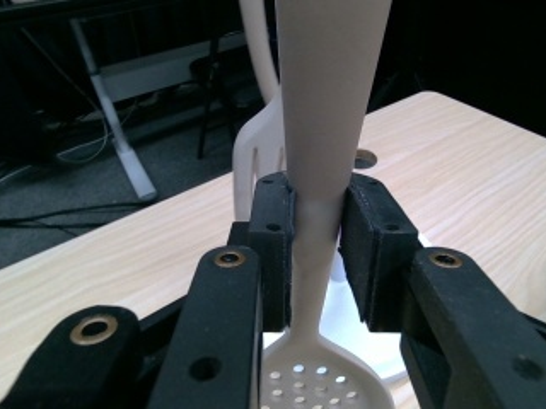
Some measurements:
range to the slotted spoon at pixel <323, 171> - 0.091 m
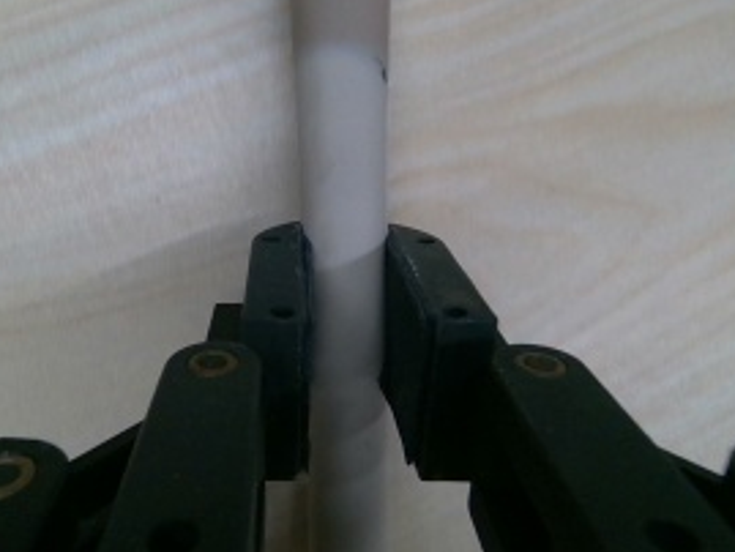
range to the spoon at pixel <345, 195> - 0.091 m
